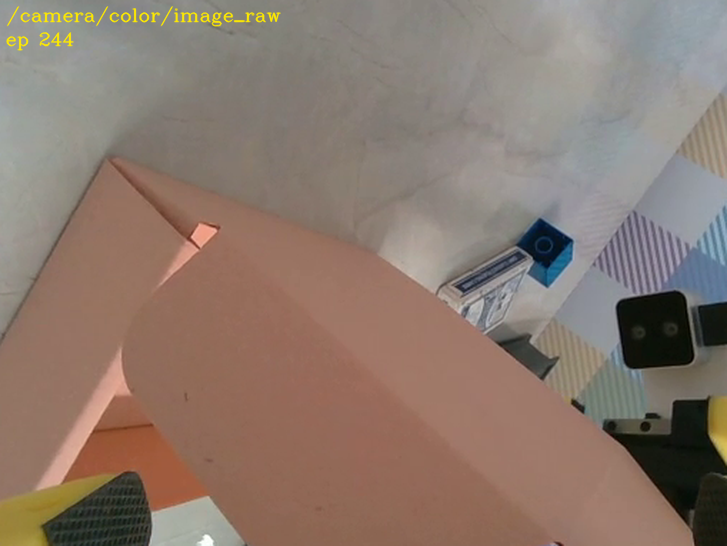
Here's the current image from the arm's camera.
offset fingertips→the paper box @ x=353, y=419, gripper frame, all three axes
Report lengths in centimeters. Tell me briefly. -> The fingertips need to go 1.2 cm left, 0.7 cm up and 1.4 cm forward.
